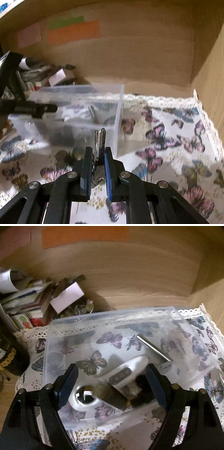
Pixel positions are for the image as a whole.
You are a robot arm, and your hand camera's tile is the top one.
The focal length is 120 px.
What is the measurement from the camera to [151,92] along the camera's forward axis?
42.9 cm

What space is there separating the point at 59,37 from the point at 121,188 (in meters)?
0.48

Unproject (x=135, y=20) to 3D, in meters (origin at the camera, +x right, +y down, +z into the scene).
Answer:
(0.082, -0.282, 0.301)

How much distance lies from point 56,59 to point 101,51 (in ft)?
0.59

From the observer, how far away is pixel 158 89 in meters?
0.42

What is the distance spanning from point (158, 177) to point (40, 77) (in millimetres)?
432

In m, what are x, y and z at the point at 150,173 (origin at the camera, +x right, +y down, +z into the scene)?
(0.069, 0.102, 0.185)

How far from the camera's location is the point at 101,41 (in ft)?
1.18

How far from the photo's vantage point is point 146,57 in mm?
365

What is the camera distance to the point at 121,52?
371 millimetres

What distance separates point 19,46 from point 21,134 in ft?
1.41

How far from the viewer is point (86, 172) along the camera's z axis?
2.97 inches

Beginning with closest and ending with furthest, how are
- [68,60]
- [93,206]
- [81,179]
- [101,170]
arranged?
[81,179]
[101,170]
[93,206]
[68,60]

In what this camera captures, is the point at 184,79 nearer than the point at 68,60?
Yes

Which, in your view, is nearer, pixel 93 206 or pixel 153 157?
pixel 93 206

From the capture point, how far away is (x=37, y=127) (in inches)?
8.33

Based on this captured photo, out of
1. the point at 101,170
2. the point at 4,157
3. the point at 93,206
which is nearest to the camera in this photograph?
the point at 101,170

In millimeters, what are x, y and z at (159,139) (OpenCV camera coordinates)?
(104, 57, 247)

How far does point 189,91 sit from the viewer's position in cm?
37.9

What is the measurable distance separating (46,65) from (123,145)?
0.43 m

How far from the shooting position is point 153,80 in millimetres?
404

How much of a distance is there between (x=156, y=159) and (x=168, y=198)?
169 mm

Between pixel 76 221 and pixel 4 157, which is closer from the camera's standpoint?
pixel 76 221
